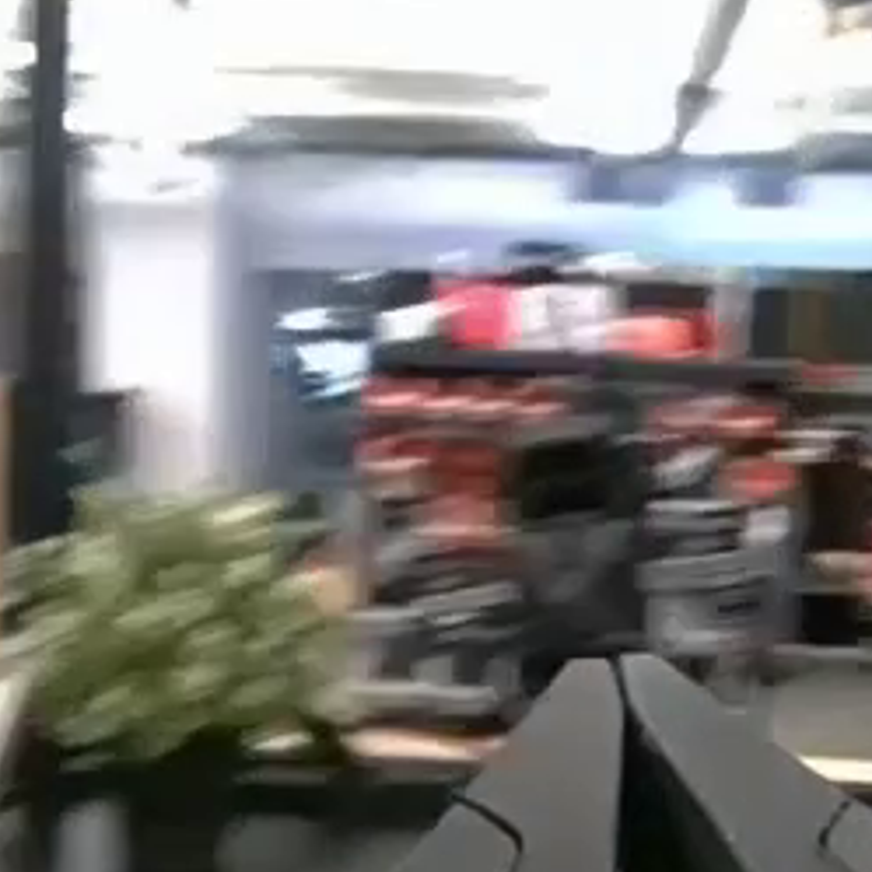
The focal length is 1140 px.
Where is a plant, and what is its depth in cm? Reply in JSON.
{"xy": [187, 639], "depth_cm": 56.2}
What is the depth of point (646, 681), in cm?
9.8
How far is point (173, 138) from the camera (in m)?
4.387
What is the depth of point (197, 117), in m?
4.375
